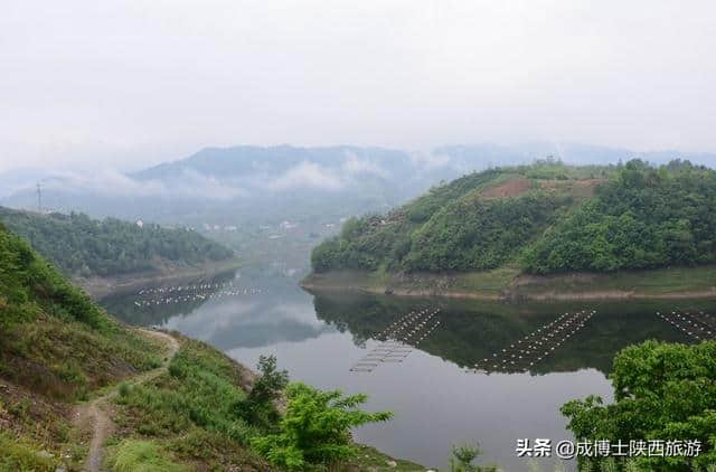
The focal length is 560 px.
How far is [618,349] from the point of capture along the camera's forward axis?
45.2 m

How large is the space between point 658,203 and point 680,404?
67942mm

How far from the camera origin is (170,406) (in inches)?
733

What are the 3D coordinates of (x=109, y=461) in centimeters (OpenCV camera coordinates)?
(-554, 502, 1247)

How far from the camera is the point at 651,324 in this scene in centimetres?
5219

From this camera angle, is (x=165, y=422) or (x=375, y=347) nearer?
(x=165, y=422)

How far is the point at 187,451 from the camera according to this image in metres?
14.0

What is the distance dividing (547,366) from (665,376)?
1071 inches

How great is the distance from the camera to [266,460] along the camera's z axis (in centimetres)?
1581

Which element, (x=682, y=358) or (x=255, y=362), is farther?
(x=255, y=362)

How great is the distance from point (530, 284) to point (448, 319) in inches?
587

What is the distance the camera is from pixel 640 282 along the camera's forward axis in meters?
66.4

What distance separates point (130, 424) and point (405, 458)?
15.3 meters

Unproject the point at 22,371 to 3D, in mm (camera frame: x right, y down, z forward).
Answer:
(-10182, 4131, 17016)

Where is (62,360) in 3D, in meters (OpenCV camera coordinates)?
(-10.65, 4.49, 20.16)

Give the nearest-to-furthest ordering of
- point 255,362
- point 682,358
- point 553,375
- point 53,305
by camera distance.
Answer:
point 682,358, point 53,305, point 553,375, point 255,362

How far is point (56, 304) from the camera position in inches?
1141

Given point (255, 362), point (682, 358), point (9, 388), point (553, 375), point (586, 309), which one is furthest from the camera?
point (586, 309)

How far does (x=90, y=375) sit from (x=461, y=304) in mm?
56304

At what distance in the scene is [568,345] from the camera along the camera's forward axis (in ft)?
158

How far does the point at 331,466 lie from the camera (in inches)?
691

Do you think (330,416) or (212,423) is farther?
(212,423)

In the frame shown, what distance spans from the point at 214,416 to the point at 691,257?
6459 centimetres
